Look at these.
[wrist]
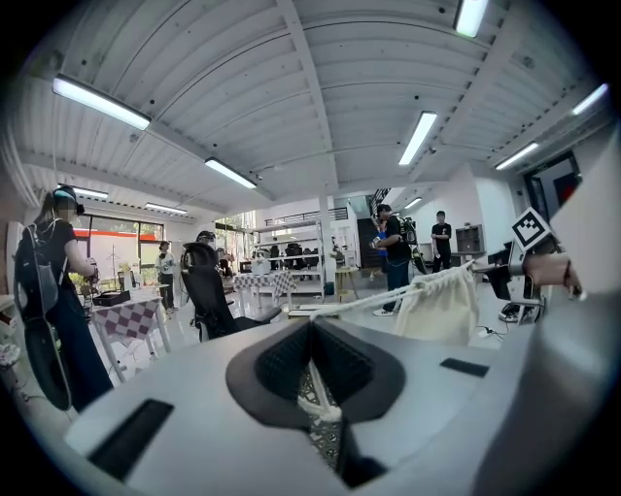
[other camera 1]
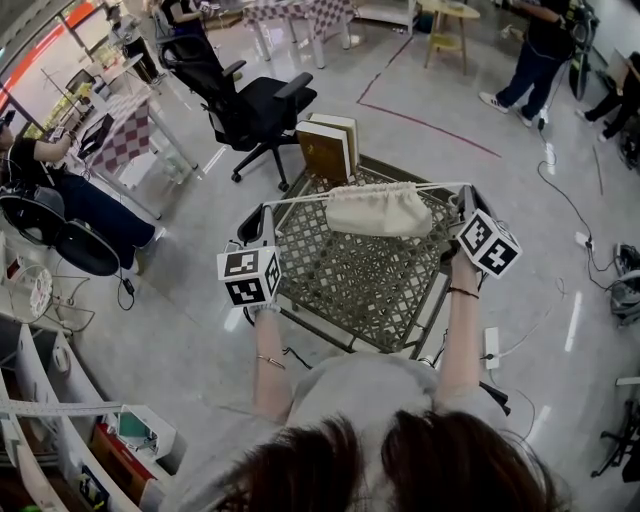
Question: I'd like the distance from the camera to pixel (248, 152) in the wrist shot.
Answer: Its depth is about 7.1 ft.

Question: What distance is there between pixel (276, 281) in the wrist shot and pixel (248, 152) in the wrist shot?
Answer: Roughly 7.5 ft.

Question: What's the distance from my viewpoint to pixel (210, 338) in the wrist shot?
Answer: Somewhere near 2.4 ft.

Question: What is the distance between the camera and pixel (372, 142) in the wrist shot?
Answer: Roughly 7.0 ft from the viewpoint.

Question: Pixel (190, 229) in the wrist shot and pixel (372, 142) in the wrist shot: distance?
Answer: Somewhere around 19.2 ft.

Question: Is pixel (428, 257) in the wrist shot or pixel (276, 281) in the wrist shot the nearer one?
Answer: That would be pixel (276, 281) in the wrist shot.

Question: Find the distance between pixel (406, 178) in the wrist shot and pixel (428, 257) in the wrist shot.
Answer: Roughly 8.8 ft in a straight line.

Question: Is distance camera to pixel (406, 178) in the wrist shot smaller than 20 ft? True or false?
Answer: True.

